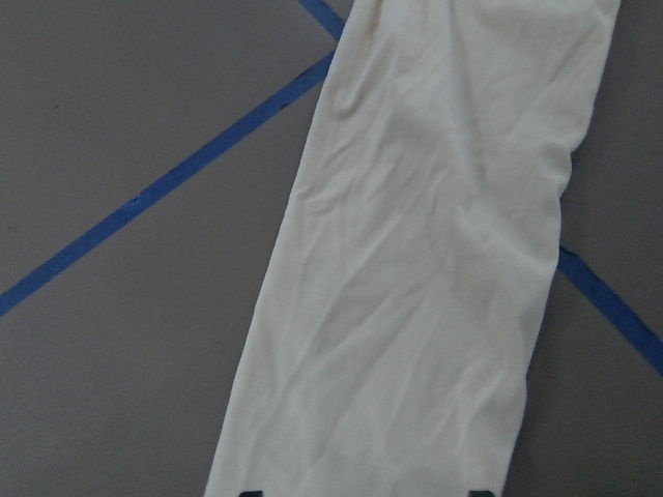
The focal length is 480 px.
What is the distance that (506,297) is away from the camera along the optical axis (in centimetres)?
19.0

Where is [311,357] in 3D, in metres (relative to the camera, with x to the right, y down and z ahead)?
(-0.009, 0.044, 0.201)

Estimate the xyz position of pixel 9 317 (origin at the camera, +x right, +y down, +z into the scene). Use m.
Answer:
(-0.155, 0.032, 0.230)

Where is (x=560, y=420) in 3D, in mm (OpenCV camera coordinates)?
(87, 65, 183)

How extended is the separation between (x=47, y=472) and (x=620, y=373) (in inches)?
9.44

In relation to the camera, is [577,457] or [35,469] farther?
[35,469]

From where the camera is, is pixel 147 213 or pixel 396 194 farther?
pixel 147 213

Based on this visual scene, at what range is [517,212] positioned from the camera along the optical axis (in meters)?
0.199

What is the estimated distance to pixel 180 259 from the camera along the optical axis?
8.86 inches

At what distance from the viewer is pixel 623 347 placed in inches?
7.37

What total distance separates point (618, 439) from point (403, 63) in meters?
0.180

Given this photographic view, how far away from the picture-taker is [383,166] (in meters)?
0.217

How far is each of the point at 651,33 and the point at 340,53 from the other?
0.473ft

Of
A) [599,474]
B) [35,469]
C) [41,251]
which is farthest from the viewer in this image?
[41,251]

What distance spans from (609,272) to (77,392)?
0.234 m

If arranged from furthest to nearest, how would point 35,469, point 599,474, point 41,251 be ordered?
point 41,251 → point 35,469 → point 599,474

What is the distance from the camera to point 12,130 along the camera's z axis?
0.260 meters

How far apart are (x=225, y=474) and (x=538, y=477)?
12.1 cm

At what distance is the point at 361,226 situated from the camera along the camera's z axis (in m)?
0.213

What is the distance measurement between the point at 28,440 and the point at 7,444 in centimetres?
1.0

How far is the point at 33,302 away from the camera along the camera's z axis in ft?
0.756

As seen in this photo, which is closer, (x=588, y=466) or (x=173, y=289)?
(x=588, y=466)

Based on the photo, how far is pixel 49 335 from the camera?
0.224 meters
